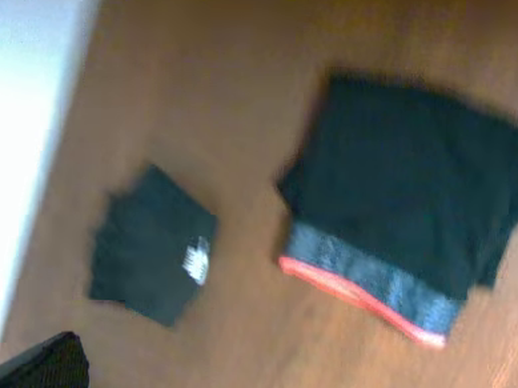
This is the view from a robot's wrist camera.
From the end effector fingertips to the black garment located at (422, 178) it is 32.6 cm.
